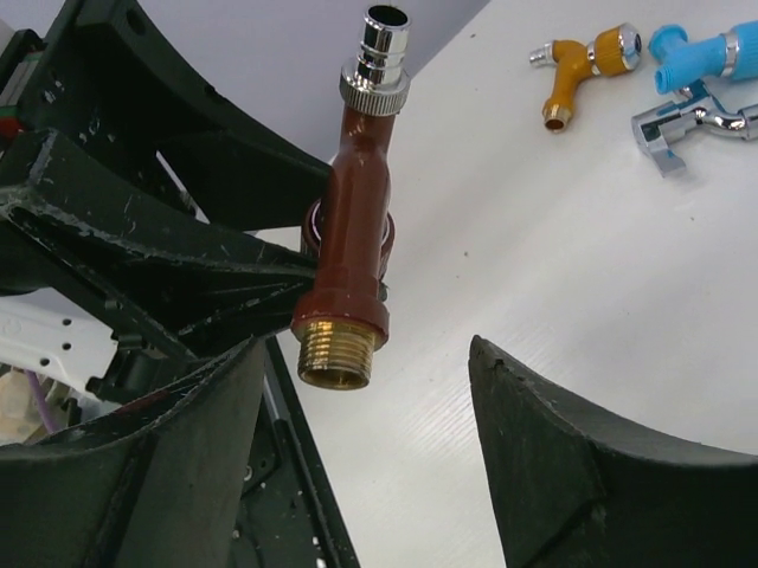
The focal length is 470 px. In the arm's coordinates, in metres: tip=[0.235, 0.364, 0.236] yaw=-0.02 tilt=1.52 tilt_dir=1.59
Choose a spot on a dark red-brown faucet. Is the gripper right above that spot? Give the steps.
Dark red-brown faucet: at (340, 322)
Spot straight below the gripper: (367, 350)
Gap right in the image ~ 0.010 m (as if seen from straight overhead; perspective puts the point's pixel left of the landing spot)
Gap up in the image ~ -0.008 m (as if seen from straight overhead; perspective puts the point's pixel above the landing spot)
Image right, in the arm's axes = (cos(yaw), sin(yaw)) = (cos(-0.02), sin(-0.02)) = (1.000, -0.020)
Image up, in the arm's axes = (-sin(yaw), cos(yaw)) = (0.020, 1.000)
Move = gap right * image right + gap up * image up = 0.010 * (1.000, -0.020) + (-0.008) * (0.020, 1.000) = (0.010, -0.008) m
Target = tip + move = (0.235, 0.364) + (0.010, -0.008) = (0.245, 0.356) m
Distance to move = sqrt(0.010**2 + (-0.008)**2) = 0.013 m
Lined up (within 0.02 m)? 0.013 < 0.02, so yes
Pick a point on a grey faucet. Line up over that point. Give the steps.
Grey faucet: at (667, 123)
Spot straight below the gripper: (367, 350)
Gap right in the image ~ 0.144 m
Gap up in the image ~ 0.231 m
Image right, in the arm's axes = (cos(yaw), sin(yaw)) = (cos(-0.02), sin(-0.02)) = (1.000, -0.020)
Image up, in the arm's axes = (-sin(yaw), cos(yaw)) = (0.020, 1.000)
Move = gap right * image right + gap up * image up = 0.144 * (1.000, -0.020) + 0.231 * (0.020, 1.000) = (0.149, 0.228) m
Target = tip + move = (0.235, 0.364) + (0.149, 0.228) = (0.384, 0.592) m
Distance to move = sqrt(0.149**2 + 0.228**2) = 0.272 m
Already lined up (within 0.02 m)? 0.272 >= 0.02, so no
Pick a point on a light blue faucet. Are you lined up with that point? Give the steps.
Light blue faucet: at (727, 53)
Spot straight below the gripper: (367, 350)
Gap right in the image ~ 0.193 m
Gap up in the image ~ 0.255 m
Image right, in the arm's axes = (cos(yaw), sin(yaw)) = (cos(-0.02), sin(-0.02)) = (1.000, -0.020)
Image up, in the arm's axes = (-sin(yaw), cos(yaw)) = (0.020, 1.000)
Move = gap right * image right + gap up * image up = 0.193 * (1.000, -0.020) + 0.255 * (0.020, 1.000) = (0.198, 0.251) m
Target = tip + move = (0.235, 0.364) + (0.198, 0.251) = (0.433, 0.615) m
Distance to move = sqrt(0.198**2 + 0.251**2) = 0.320 m
Lined up (within 0.02 m)? 0.320 >= 0.02, so no
